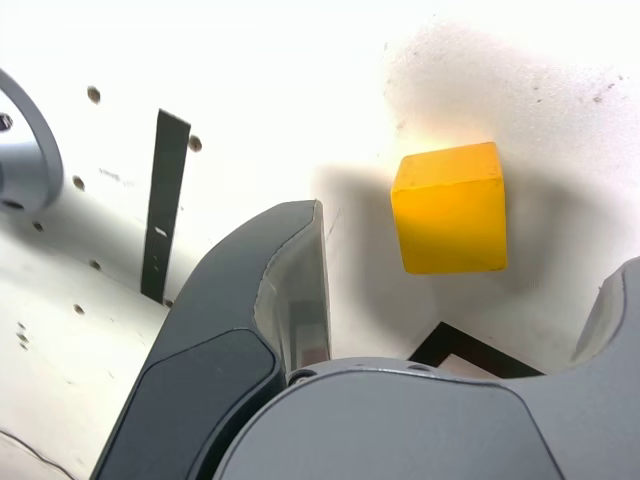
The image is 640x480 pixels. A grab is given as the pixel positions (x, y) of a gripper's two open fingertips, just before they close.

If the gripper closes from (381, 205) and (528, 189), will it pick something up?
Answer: Yes

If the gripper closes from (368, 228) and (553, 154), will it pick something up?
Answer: Yes

